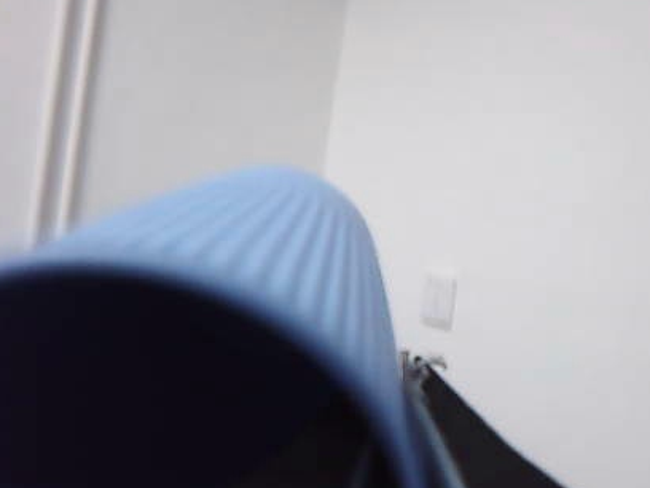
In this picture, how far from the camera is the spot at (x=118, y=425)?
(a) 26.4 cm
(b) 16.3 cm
b
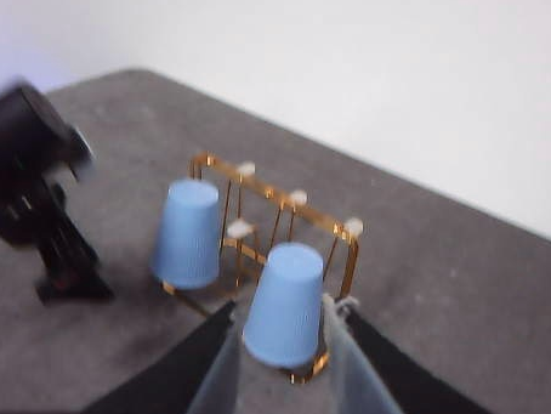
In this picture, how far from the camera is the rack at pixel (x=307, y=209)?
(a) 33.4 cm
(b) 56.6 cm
b
